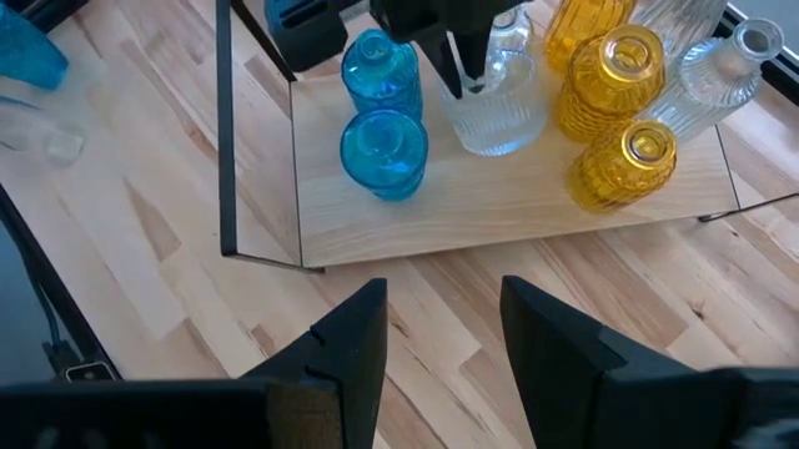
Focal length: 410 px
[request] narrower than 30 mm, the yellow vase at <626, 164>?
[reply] No
